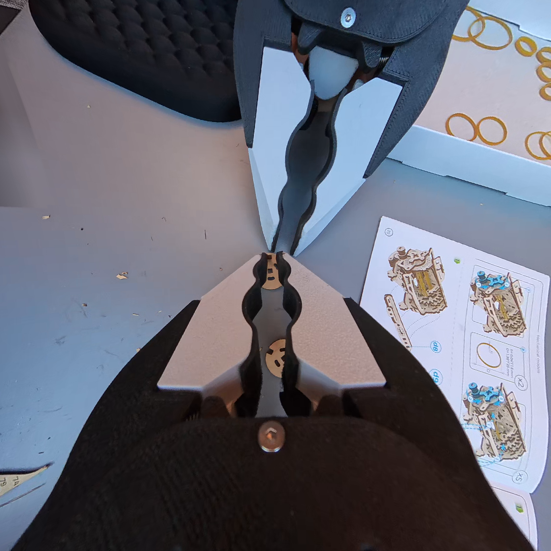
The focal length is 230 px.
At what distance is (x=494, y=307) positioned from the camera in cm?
17.4

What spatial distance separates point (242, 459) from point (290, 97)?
13.9cm

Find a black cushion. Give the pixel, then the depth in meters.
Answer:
[134, 53], 0.162 meters

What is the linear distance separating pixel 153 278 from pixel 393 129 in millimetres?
165

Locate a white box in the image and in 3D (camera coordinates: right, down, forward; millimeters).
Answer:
(447, 155), at (127, -89, 170)

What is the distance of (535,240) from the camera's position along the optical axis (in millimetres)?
188

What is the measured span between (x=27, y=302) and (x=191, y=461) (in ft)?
0.570

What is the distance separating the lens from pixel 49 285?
0.149 m

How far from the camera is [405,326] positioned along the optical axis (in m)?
0.164

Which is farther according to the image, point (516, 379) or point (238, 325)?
point (516, 379)

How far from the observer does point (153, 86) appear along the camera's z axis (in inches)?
6.58

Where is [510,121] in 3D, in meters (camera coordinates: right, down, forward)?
(0.208, -0.136, 0.205)

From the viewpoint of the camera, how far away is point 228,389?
0.068 metres

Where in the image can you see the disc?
(270, 278)

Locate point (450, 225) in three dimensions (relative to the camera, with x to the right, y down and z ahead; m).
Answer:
(0.139, -0.039, 0.183)

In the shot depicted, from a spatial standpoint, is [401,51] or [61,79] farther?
[61,79]

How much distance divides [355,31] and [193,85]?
0.392 ft

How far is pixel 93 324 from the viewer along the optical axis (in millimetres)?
148

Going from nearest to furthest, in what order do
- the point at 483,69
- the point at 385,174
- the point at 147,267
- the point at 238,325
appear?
1. the point at 238,325
2. the point at 147,267
3. the point at 385,174
4. the point at 483,69

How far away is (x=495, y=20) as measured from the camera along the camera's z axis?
0.222 meters
